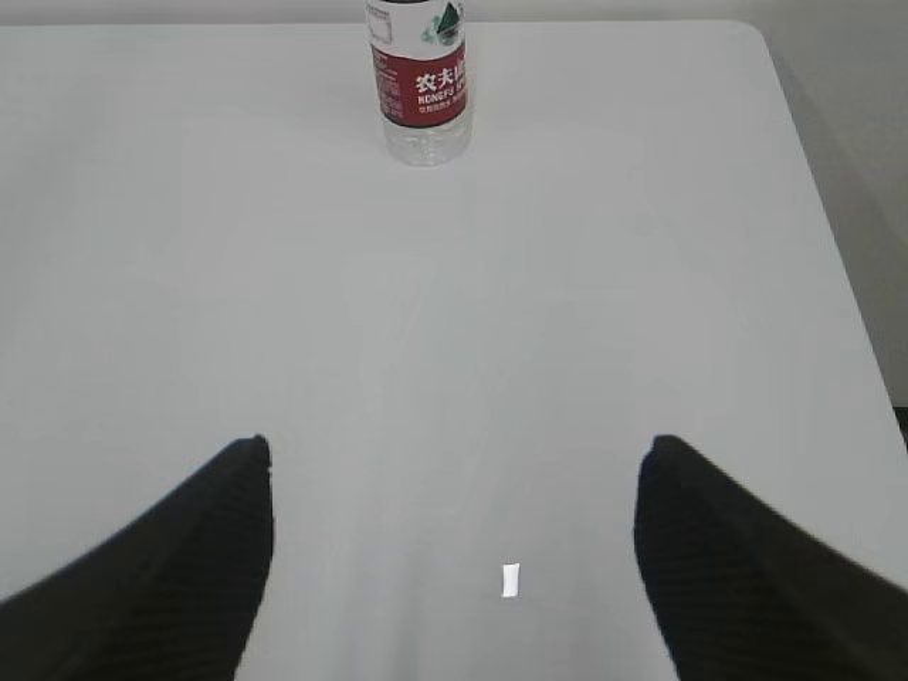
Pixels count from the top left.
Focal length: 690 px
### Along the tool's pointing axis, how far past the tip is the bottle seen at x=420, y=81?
37.1 centimeters

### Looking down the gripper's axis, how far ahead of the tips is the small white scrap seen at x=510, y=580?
13.8 centimeters

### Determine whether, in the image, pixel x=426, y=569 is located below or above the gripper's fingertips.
below

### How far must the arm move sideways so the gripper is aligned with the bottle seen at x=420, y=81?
1.2 centimeters to the left

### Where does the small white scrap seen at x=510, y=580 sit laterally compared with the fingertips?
2.9 centimeters to the right

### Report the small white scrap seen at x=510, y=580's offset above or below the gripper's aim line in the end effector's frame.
16.7 centimeters down

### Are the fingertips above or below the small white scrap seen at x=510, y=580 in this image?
above

